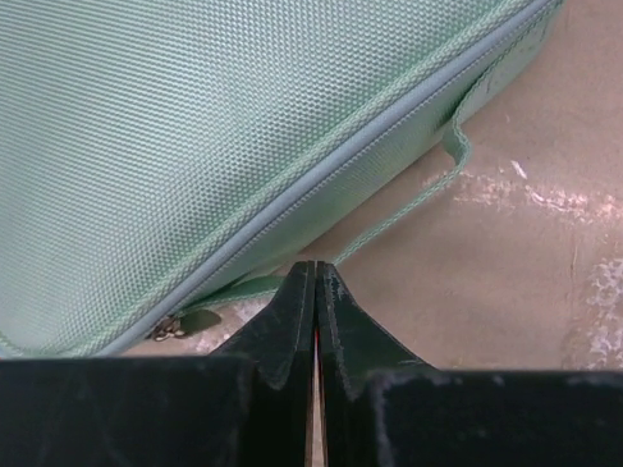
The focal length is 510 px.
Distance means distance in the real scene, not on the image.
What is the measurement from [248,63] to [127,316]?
7.7 cm

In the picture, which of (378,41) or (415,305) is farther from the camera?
(415,305)

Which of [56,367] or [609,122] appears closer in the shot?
[56,367]

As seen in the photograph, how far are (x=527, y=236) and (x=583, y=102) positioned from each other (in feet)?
0.200

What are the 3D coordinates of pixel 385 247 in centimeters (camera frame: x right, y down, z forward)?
(3.4, 0.6, 22.9)

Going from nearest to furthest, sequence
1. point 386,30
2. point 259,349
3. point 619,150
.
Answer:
1. point 259,349
2. point 386,30
3. point 619,150

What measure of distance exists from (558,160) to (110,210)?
177mm

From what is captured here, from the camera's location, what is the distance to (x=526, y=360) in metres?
0.214

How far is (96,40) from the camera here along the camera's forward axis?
0.149 meters

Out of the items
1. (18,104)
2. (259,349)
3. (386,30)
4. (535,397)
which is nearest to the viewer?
(535,397)

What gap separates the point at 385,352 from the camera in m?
0.083

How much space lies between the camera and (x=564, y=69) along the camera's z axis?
0.687ft

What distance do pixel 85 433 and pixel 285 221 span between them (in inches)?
4.44

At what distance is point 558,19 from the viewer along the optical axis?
21.0 cm

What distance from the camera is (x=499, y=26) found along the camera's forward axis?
4.85 inches

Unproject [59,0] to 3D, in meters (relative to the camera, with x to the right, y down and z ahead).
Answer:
(-0.078, -0.072, 0.154)

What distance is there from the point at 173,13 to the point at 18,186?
0.073 metres

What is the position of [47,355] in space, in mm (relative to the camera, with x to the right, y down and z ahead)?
(-78, 36, 150)

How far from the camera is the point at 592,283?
0.206 meters

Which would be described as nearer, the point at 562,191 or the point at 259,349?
the point at 259,349

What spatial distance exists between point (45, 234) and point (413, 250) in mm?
146

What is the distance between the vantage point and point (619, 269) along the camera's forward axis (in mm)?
204

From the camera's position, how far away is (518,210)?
0.703 feet
